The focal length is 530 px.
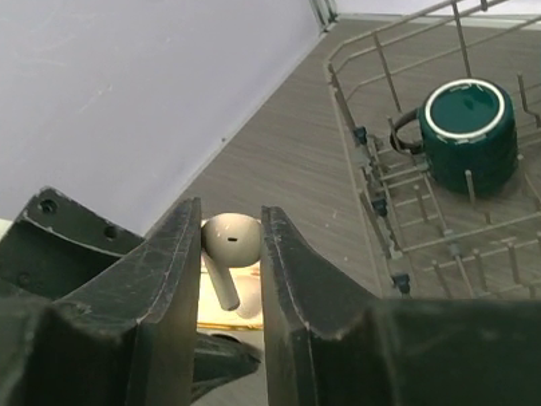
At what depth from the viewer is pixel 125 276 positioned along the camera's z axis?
91 mm

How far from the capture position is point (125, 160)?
2.534ft

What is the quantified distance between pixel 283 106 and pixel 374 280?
35.3 centimetres

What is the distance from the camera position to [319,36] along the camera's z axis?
3.215ft

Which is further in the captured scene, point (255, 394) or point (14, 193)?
point (14, 193)

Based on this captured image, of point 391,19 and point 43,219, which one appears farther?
point 391,19

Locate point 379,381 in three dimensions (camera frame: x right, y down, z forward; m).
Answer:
(0.009, 0.015, 0.046)

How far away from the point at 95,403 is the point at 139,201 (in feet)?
2.575

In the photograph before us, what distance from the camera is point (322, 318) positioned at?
0.242 ft

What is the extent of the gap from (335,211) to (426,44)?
12.59 inches

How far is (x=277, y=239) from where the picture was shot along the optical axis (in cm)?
11.7

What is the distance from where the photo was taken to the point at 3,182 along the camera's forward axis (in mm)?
655

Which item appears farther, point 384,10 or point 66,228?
point 384,10

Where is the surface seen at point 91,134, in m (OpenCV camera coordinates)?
(-0.253, -0.096, 0.722)

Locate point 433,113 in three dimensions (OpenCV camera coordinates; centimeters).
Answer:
(15.4, -8.6, 50.1)

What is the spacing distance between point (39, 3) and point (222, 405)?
1.683 ft

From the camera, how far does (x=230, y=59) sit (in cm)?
85.5

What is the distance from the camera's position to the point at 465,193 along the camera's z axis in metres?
0.535

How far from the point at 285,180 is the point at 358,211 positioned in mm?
121

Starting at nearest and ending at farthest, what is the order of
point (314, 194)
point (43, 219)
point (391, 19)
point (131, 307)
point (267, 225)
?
point (131, 307) < point (267, 225) < point (43, 219) < point (314, 194) < point (391, 19)

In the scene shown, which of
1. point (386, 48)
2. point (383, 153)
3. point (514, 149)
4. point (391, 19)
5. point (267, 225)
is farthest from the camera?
point (391, 19)

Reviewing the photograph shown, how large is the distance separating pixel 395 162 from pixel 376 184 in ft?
0.117

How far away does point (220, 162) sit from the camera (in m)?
0.785
